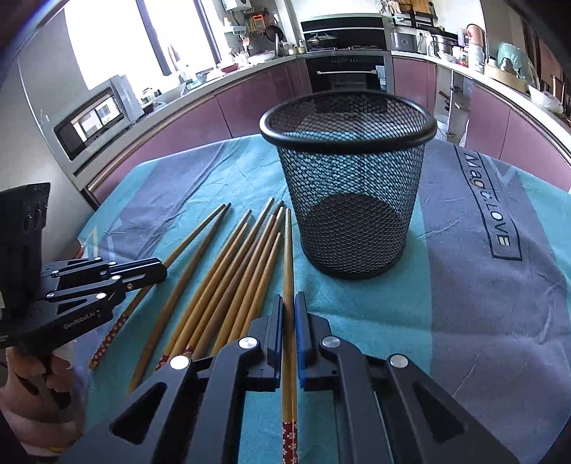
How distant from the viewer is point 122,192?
33.6 centimetres

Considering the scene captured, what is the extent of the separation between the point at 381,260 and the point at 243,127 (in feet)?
3.939

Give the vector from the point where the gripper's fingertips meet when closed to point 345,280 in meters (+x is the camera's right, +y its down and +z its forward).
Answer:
(0.037, -0.015, 0.009)

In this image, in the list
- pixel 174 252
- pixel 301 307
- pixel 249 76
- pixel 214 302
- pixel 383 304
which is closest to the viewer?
pixel 301 307

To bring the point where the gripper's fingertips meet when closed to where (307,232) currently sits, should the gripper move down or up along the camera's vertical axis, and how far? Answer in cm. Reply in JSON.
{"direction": "up", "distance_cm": 4.5}

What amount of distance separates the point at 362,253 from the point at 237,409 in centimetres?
10.0

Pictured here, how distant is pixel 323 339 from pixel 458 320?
0.313ft

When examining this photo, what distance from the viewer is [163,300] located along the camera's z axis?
0.519 feet

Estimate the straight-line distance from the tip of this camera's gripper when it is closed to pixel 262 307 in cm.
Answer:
2.0

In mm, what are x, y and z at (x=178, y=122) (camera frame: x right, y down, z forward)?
(-413, -475, 662)

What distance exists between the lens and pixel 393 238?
0.114 m

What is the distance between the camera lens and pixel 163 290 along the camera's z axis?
0.165m

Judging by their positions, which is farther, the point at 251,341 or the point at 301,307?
the point at 301,307

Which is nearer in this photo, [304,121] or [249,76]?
[304,121]

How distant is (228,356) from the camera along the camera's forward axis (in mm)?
69

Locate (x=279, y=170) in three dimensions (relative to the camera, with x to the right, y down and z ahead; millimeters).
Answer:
(-8, -86, 234)

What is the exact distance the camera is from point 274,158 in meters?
0.250

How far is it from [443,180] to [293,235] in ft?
0.528

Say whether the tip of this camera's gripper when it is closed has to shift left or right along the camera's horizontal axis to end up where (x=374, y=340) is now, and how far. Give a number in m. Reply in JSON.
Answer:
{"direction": "right", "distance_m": 0.048}

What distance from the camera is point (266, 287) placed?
146mm

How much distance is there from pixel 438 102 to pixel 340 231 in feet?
6.521

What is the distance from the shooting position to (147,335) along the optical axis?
14.0 cm

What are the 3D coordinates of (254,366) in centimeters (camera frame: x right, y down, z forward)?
(-1.2, 4.2, 6.9)

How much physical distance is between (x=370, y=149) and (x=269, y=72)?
1.702 meters

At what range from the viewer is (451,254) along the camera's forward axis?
127 millimetres

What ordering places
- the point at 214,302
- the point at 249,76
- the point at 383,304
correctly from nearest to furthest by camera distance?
the point at 383,304 → the point at 214,302 → the point at 249,76

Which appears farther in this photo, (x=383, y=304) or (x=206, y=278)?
(x=206, y=278)
